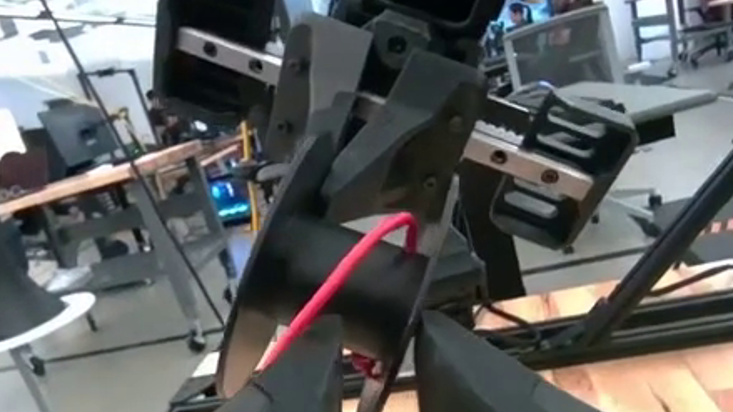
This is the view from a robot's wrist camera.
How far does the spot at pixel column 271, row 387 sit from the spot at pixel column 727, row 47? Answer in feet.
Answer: 19.2 feet
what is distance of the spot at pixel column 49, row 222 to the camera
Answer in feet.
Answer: 10.8 feet
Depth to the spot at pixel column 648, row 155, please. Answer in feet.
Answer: 11.3 feet
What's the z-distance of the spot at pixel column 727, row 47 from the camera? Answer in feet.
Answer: 15.9 feet
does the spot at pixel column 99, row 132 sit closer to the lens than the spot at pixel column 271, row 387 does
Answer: nope
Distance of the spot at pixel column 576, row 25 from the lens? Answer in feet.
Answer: 8.3 feet
